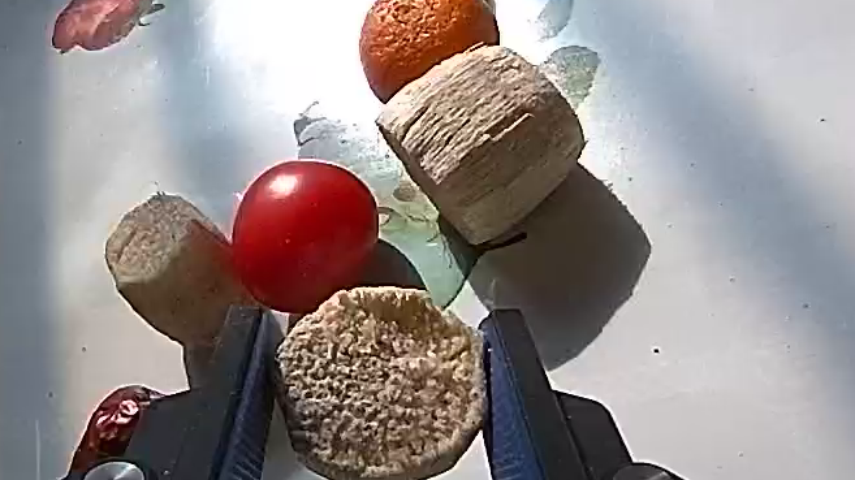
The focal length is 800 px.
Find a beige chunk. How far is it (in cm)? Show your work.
Location: (483, 130)
Endpoints: (432, 69), (541, 202)
Size in the image = √((541 − 432)² + (202 − 69)²) = 172 px
True size ≈ 3.3 cm
Distance from the camera = focal length × true size ÷ size in the image = 800 × 3.3 ÷ 172 = 15.3 cm
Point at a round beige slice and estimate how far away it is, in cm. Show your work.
Location: (381, 383)
Endpoints: (284, 410), (480, 361)
Size in the image = √((480 − 284)² + (410 − 361)²) = 202 px
True size ≈ 2.9 cm
Distance from the camera = focal length × true size ÷ size in the image = 800 × 2.9 ÷ 202 = 11.5 cm
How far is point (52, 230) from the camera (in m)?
0.23
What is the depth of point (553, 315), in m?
0.15
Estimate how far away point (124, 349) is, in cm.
18.9
